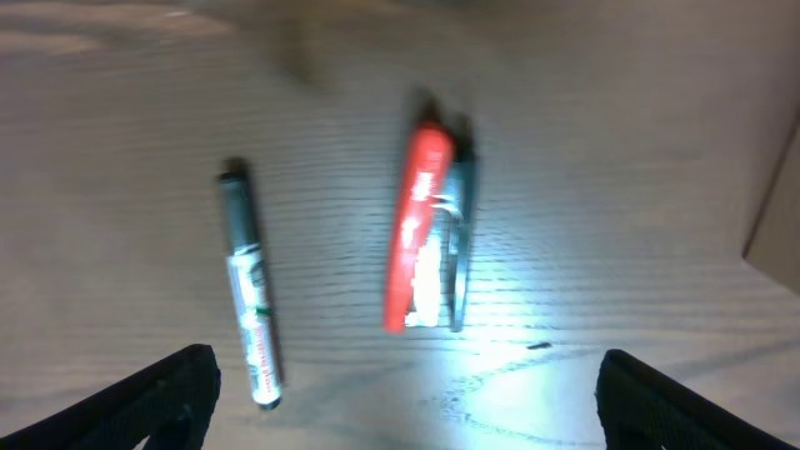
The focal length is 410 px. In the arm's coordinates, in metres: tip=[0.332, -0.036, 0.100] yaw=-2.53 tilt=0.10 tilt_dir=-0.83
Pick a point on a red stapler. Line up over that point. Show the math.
Red stapler: pixel (431, 236)
Going straight down, the gripper lands at: (404, 230)
Offset right in the image ≈ 0.012 m
Offset up in the image ≈ -0.005 m
Image right, in the arm's axes = (cos(yaw), sin(yaw)) = (cos(-2.53), sin(-2.53)) = (-0.819, -0.574)
Image up, in the arm's axes = (-sin(yaw), cos(yaw)) = (0.574, -0.819)
Move = offset right * image right + offset up * image up = 0.012 * (-0.819, -0.574) + (-0.005) * (0.574, -0.819) = (-0.013, -0.003) m
New position = tip + move = (0.332, -0.036) + (-0.013, -0.003) = (0.319, -0.039) m
Distance to move = sqrt((-0.013)^2 + (-0.003)^2) = 0.013 m
Lined up to begin with (within 0.02 m)? 0.013 < 0.02, so yes
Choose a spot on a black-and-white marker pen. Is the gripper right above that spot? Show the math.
Black-and-white marker pen: pixel (245, 260)
Going straight down, the gripper lands at: (404, 230)
Offset right in the image ≈ -0.076 m
Offset up in the image ≈ -0.020 m
Image right, in the arm's axes = (cos(yaw), sin(yaw)) = (cos(-2.53), sin(-2.53)) = (-0.819, -0.574)
Image up, in the arm's axes = (-sin(yaw), cos(yaw)) = (0.574, -0.819)
Move = offset right * image right + offset up * image up = -0.076 * (-0.819, -0.574) + (-0.020) * (0.574, -0.819) = (0.051, 0.060) m
New position = tip + move = (0.332, -0.036) + (0.051, 0.060) = (0.383, 0.024) m
Distance to move = sqrt(0.051^2 + 0.060^2) = 0.079 m
Lined up (within 0.02 m)? 0.079 >= 0.02, so no
